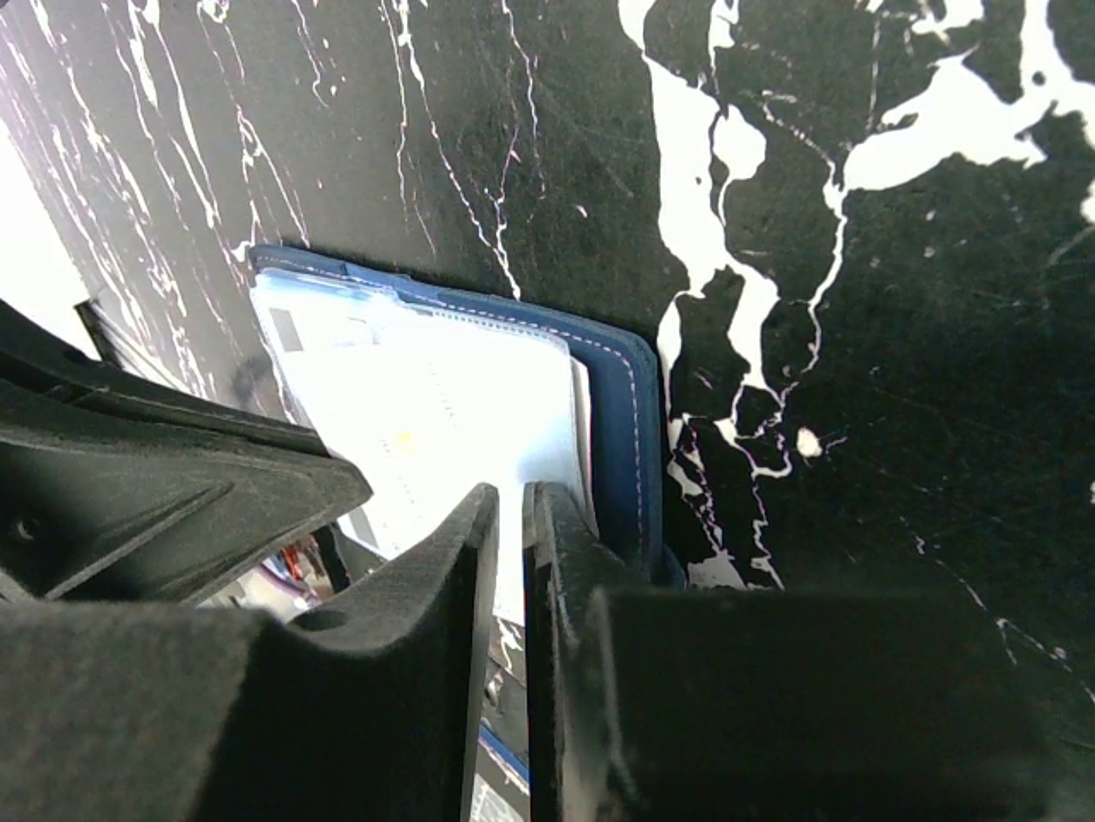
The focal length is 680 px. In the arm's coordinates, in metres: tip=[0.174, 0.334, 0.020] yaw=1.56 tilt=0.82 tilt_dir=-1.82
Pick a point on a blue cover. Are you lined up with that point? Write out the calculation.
Blue cover: pixel (625, 427)
Spot straight below the gripper: (525, 484)
Offset right in the picture ≈ 0.023 m
Offset up in the picture ≈ 0.029 m
Picture right, in the arm's axes = (cos(yaw), sin(yaw)) = (cos(1.56), sin(1.56)) = (0.011, 1.000)
Picture up, in the arm's axes = (-sin(yaw), cos(yaw)) = (-1.000, 0.011)
Move = offset right × picture right + offset up × picture up = 0.023 × (0.011, 1.000) + 0.029 × (-1.000, 0.011) = (-0.029, 0.023) m
Target = tip + move = (0.174, 0.334) + (-0.029, 0.023) = (0.145, 0.357) m
Distance to move = √((-0.029)² + 0.023²) = 0.037 m
Lined up (within 0.02 m)? 0.037 ≥ 0.02, so no
